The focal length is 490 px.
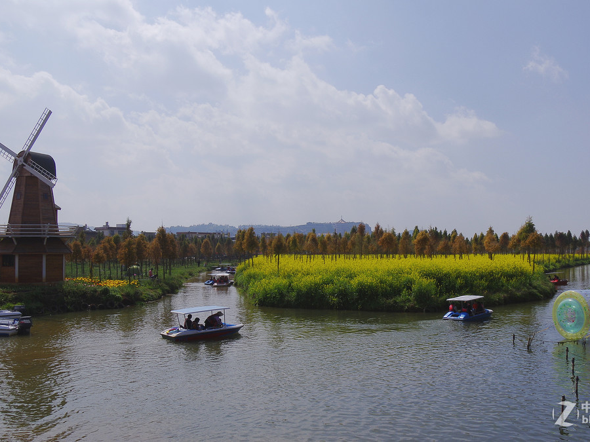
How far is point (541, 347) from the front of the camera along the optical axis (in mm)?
21904

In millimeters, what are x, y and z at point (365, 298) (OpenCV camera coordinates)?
(4989, 5529, 34568)

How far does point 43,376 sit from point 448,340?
17.9m

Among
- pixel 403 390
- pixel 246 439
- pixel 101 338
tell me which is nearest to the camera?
pixel 246 439

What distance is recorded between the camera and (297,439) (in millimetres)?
12858

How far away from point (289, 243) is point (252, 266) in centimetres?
1697

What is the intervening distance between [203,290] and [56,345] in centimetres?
2965

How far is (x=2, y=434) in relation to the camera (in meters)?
13.5

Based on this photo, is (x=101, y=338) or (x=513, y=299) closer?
(x=101, y=338)

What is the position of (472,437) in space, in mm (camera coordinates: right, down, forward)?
(4610, 5627, 12700)

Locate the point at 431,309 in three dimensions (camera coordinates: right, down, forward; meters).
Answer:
(9.18, 5.98, 32.95)

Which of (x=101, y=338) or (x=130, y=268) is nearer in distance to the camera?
(x=101, y=338)

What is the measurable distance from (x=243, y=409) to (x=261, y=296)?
2323 cm

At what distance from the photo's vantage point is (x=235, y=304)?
40461 mm

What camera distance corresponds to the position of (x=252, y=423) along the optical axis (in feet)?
45.9

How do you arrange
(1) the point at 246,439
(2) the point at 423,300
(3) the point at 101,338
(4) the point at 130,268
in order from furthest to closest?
(4) the point at 130,268
(2) the point at 423,300
(3) the point at 101,338
(1) the point at 246,439

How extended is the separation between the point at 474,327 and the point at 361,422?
15.3 metres

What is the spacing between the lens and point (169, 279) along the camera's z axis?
174 ft

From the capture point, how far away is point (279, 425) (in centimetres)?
1383

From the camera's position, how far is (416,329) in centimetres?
2666

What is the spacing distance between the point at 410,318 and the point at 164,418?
19284mm

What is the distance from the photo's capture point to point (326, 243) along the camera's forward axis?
74.3 meters

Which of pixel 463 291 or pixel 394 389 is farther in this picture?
pixel 463 291
